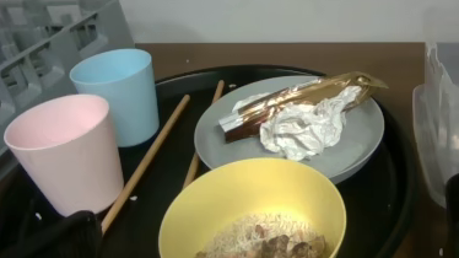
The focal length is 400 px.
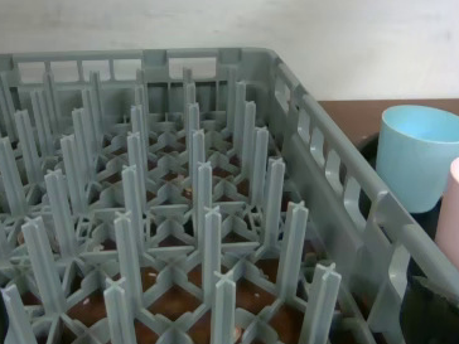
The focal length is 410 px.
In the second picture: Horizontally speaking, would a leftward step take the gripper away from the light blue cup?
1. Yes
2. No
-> 1
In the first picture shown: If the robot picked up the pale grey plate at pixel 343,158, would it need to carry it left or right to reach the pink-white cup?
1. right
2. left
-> 2
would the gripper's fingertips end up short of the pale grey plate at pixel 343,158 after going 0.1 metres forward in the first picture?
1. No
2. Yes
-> 2
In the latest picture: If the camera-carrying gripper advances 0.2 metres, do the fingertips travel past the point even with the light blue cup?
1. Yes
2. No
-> 2
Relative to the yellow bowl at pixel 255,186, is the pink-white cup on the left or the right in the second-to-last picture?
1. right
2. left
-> 2
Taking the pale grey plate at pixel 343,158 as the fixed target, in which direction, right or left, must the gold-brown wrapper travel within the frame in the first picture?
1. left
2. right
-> 2
